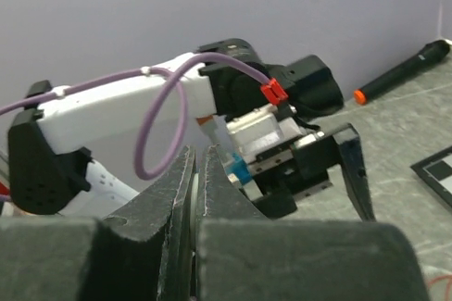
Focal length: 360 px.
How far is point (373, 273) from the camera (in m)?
0.030
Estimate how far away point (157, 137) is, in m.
0.791
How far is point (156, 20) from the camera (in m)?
0.673
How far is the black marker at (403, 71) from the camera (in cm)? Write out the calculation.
Real span ≈ 25.1 cm
Edges: (358, 102), (448, 43)
Span in pixels = √((448 − 358)² + (102 − 43)²) = 108 px
Depth = focal length × real span ÷ span in pixels = 360 × 25.1 ÷ 108 = 83.7 cm
